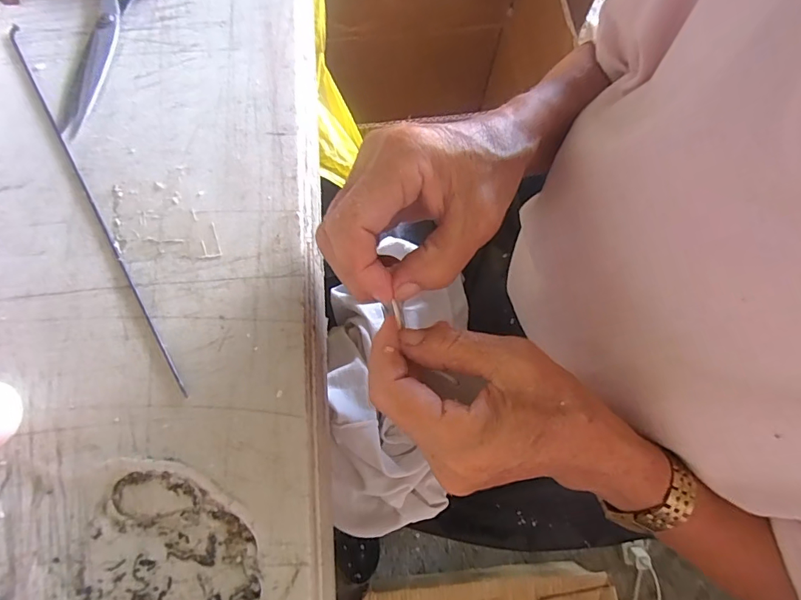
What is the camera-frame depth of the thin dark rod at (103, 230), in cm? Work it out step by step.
Edges: (9, 28), (180, 392)
Real size across the view ≈ 22.1 cm
Apparent size = √((180 − 9)² + (392 − 28)²) = 402 px
Focal length ≈ 450 px
Depth = focal length × real size ÷ apparent size = 450 × 22.1 ÷ 402 = 24.7 cm
